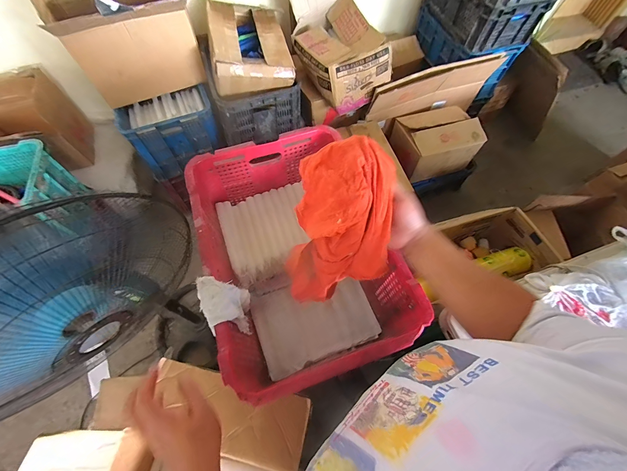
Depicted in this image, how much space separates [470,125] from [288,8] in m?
1.049

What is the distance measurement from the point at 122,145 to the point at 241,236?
1.324m

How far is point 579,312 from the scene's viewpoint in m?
0.540

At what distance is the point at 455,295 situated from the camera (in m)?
0.364

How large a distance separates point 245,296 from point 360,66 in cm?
101.1

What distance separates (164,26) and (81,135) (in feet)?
2.588

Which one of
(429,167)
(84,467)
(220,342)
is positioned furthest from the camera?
(429,167)

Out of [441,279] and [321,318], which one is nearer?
[441,279]

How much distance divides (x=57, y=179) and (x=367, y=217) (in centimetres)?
138.6

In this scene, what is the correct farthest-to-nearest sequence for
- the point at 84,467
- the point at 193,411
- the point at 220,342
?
the point at 84,467, the point at 220,342, the point at 193,411

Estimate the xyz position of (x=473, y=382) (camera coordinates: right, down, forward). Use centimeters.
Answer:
(13.1, 12.0, 22.7)

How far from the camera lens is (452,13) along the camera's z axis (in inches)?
54.63

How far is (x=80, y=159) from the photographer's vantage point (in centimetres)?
139.0

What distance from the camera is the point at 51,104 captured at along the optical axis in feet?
4.173

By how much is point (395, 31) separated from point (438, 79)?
660 mm

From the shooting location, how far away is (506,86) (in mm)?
1643

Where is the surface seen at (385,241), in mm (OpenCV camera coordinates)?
(96, 8, 368)

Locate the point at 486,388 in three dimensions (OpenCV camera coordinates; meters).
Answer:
(0.133, 0.118, 0.213)

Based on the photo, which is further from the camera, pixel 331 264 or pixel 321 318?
pixel 321 318

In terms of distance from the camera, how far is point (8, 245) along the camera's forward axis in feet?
1.613

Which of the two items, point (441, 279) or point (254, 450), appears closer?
point (441, 279)

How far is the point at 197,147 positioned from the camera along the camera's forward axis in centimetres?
126.8

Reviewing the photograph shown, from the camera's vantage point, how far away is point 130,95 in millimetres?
1189
